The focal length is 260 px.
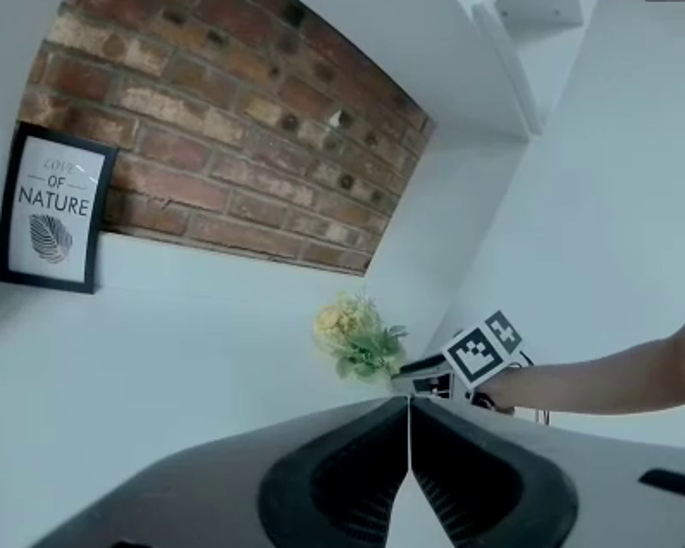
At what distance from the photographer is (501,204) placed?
1.372 feet

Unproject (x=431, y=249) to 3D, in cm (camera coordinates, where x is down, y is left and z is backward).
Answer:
(-5.4, -18.5, -52.2)

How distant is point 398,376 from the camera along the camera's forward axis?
0.390m

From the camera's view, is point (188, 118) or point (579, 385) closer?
point (579, 385)

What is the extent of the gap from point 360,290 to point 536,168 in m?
0.478

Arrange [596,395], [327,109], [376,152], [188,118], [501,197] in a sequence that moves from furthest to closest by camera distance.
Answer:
[376,152] > [327,109] > [501,197] > [188,118] > [596,395]

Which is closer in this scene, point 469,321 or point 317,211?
point 469,321

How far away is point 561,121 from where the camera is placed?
14.19 inches

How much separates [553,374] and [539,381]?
0.019 m

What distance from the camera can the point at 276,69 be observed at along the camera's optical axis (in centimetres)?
39.3

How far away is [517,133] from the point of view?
1.259ft

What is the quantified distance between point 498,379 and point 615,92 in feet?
2.527

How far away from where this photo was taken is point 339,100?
1.561 feet

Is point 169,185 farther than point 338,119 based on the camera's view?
No

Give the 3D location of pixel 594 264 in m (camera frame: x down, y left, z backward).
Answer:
(-0.022, -0.526, -0.390)

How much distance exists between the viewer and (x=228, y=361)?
0.452 meters

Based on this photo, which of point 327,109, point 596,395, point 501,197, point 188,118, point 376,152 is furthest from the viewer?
point 376,152

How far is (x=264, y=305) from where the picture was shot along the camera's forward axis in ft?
1.650

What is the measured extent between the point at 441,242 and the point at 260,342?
41.1 cm

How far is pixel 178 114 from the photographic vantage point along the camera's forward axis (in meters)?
0.359

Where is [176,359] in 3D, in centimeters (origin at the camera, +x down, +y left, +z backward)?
(13.7, 27.9, -40.1)

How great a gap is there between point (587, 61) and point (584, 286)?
1.874 feet

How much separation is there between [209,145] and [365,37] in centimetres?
31.1
